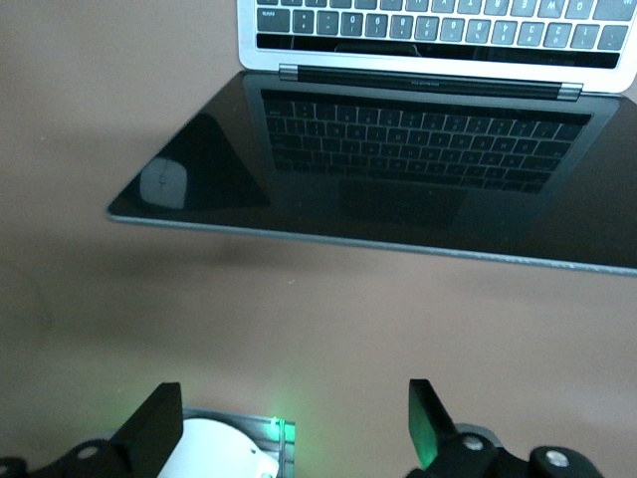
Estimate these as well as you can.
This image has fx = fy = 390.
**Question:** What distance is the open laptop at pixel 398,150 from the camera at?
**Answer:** 21.8 cm

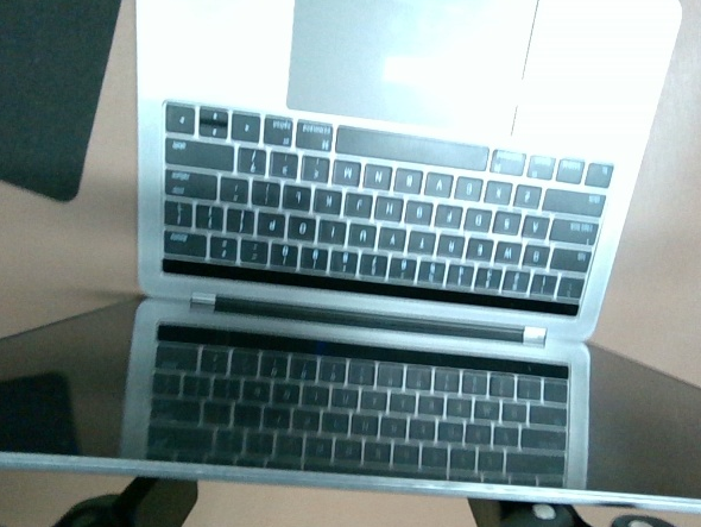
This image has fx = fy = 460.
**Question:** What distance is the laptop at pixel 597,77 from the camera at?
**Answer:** 26.7 cm

